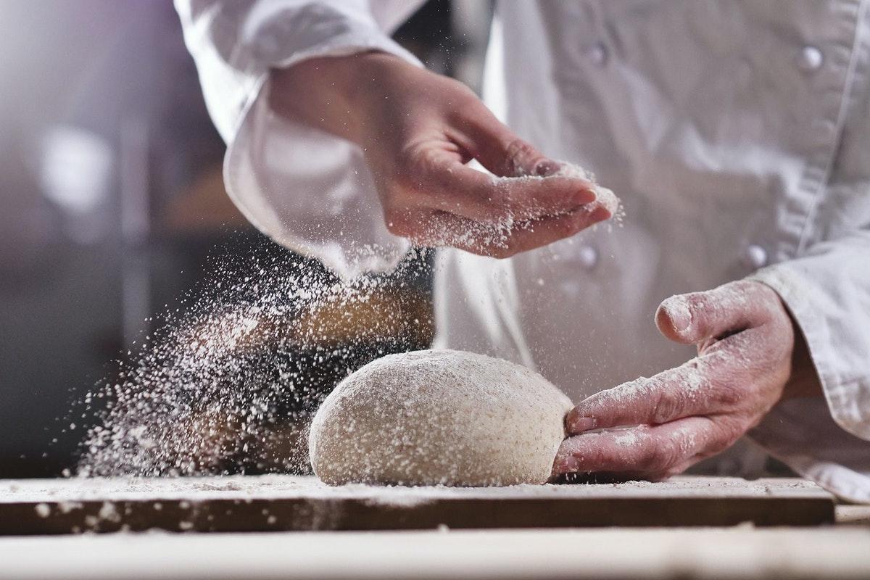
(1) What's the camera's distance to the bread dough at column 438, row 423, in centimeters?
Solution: 67.3 centimeters
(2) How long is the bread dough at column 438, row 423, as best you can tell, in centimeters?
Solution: 14.5 centimeters
